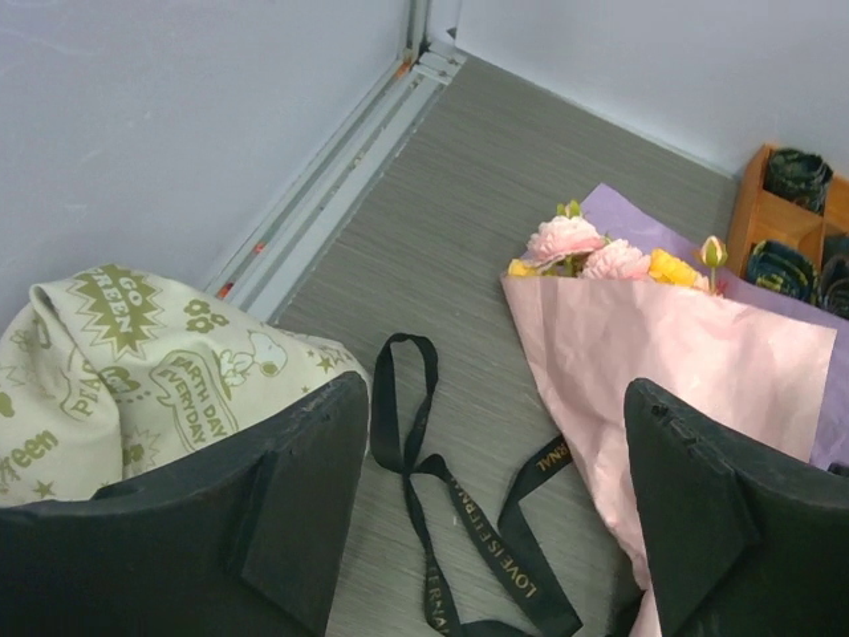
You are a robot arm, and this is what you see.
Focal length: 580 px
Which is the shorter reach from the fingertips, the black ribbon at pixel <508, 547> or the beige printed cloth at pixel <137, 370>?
the beige printed cloth
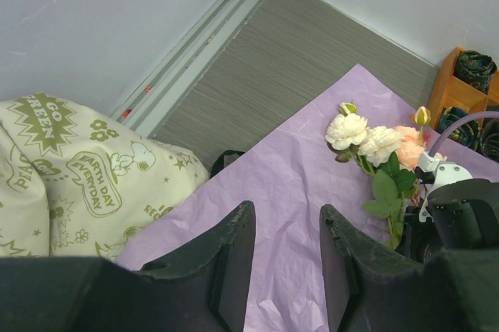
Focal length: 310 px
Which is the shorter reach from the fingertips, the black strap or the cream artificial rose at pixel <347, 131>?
the black strap
